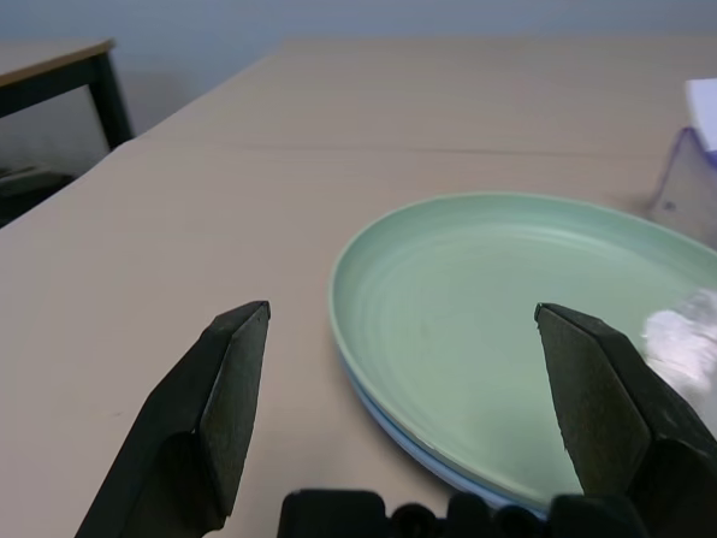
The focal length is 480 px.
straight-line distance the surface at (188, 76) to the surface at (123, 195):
1279 millimetres
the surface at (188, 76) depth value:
1465 millimetres
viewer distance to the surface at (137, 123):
1584 millimetres
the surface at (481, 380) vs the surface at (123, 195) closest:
The surface at (481, 380)
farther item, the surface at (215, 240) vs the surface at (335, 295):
The surface at (215, 240)
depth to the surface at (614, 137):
421 millimetres
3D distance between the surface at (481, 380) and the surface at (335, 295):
66 millimetres
